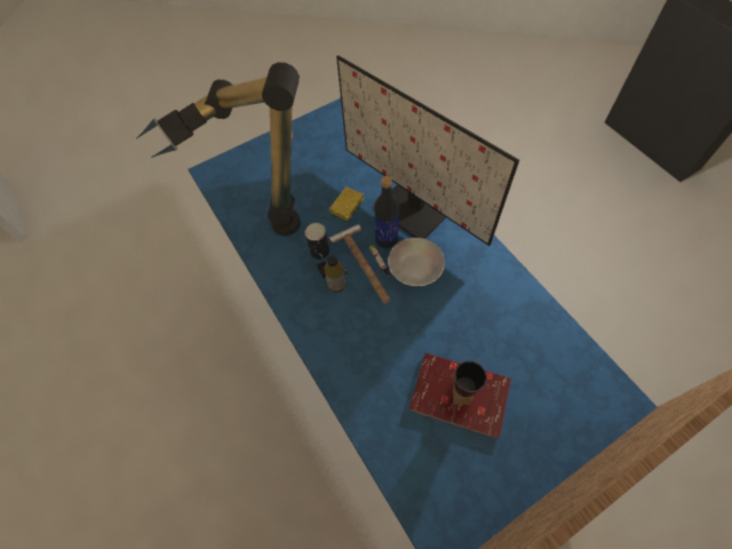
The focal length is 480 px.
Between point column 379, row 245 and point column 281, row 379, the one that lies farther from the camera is point column 281, row 379.
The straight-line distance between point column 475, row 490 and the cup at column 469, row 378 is 0.28 metres.
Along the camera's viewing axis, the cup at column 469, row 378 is 1.29 metres out.
